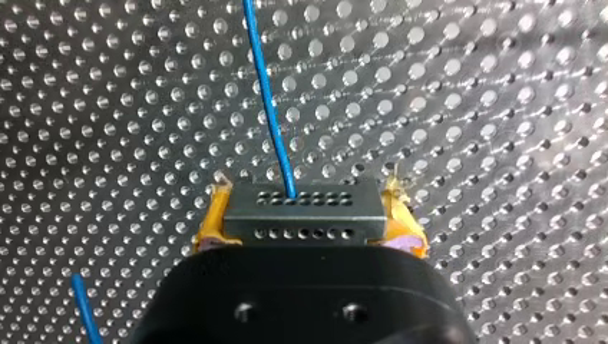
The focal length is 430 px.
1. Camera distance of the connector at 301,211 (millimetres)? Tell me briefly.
It's about 121 millimeters away.
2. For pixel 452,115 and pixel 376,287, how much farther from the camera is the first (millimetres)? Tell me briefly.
Pixel 452,115 is farther by 181 millimeters.
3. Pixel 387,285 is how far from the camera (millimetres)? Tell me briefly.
Roughly 78 millimeters.
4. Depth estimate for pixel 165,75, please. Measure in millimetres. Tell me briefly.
The camera is 292 millimeters from pixel 165,75.
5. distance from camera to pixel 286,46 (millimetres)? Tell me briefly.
I'd say 267 millimeters.
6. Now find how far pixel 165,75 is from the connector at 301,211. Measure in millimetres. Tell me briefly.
Looks like 209 millimeters.
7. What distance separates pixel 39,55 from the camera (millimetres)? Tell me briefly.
About 310 millimeters.
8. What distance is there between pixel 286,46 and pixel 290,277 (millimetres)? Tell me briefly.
Roughly 212 millimeters in a straight line.
